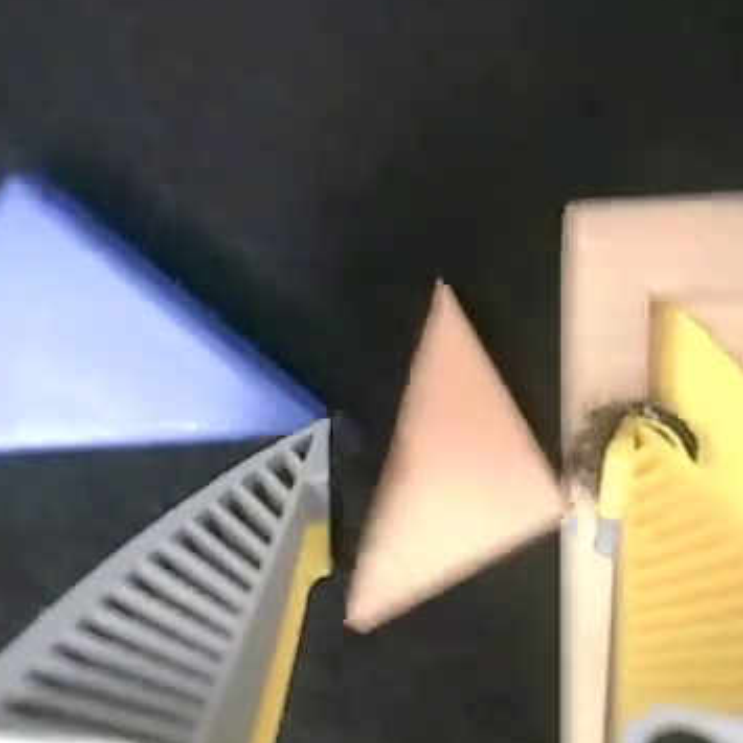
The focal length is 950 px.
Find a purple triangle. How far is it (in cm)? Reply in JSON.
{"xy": [57, 340], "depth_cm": 11.5}
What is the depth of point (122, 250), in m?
0.12
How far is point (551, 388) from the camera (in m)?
0.12
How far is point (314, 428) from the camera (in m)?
0.12
